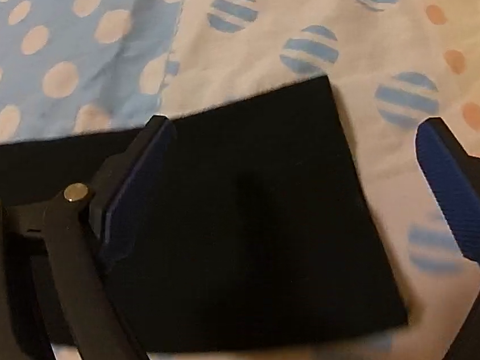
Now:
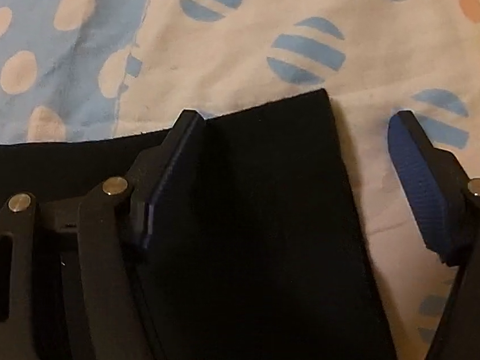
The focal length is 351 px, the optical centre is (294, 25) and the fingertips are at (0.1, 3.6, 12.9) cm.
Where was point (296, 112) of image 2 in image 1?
[305, 91]
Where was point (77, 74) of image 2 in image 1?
[119, 77]
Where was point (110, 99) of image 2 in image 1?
[152, 95]
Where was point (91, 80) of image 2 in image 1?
[133, 82]
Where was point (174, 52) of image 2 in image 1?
[205, 55]
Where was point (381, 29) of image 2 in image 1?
[366, 32]
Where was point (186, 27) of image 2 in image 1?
[213, 37]
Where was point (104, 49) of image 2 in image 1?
[143, 56]
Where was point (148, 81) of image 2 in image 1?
[185, 79]
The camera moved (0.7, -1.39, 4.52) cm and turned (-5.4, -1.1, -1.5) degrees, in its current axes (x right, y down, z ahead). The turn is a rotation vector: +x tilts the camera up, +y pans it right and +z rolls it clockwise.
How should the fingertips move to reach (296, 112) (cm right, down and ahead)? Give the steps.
Same point in image 1: (305, 91)
Lens distortion: small
Without the rotation = (305, 91) rotated by (5.4, 1.1, 1.5) degrees = (310, 58)
Disparity in y = 58 − 112 = -54 px
Pixels from centre = 58 − 25 = 33 px
Depth = (focal length × move down − pixels from centre × move ahead) ÷ disparity = (351 × (-1.39) − 33 × 4.52) ÷ (-54) = (-487.89 − 149.16) ÷ (-54) = -637.05 ÷ (-54) = 11.8 cm
Right of the camera = (x − centre x) × depth ÷ focal length = (296 − 294) × 11.8 ÷ 351 = 0.1 cm
Down from the camera = (y − centre y) × depth ÷ focal length = (112 − 25) × 11.8 ÷ 351 = 2.9 cm
From the fingertips = (right, down, depth) − fingertips = (0.1, 2.9, 11.8) − (0.1, 3.6, 12.9) = (0.0, -0.7, -1.1) cm
If I closed now, would that point be between the fingertips? yes
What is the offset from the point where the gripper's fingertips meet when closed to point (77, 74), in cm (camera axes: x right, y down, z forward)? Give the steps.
Same point in image 1: (119, 77)
Lens distortion: too large to triangulate
Depth by eye ≈ 15.1 cm
Right of the camera ≈ -11.0 cm
Down from the camera ≈ 2.5 cm
From the fingertips = (right, down, depth) − fingertips = (-11.0, 2.5, 15.1) − (0.1, 3.6, 12.9) = (-11.1, -1.1, 2.2) cm
If I closed now, would that point be between the fingertips? no
